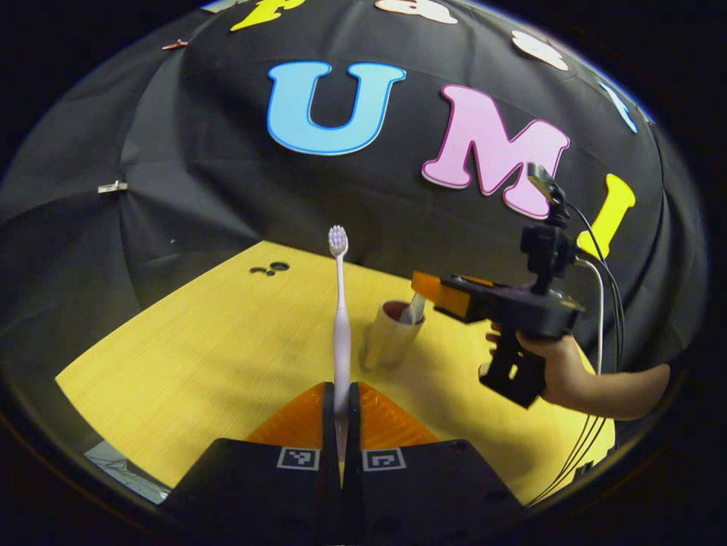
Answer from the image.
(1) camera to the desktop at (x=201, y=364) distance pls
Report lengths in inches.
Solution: I'd say 10.8 inches.
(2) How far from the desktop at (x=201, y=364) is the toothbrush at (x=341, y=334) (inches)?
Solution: The distance is about 11.0 inches.
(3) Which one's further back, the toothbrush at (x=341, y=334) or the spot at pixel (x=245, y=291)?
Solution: The farther one is the spot at pixel (x=245, y=291).
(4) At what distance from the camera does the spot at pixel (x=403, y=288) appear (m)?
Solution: Maybe 0.656 meters.
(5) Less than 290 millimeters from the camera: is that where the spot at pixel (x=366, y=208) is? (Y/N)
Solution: N.
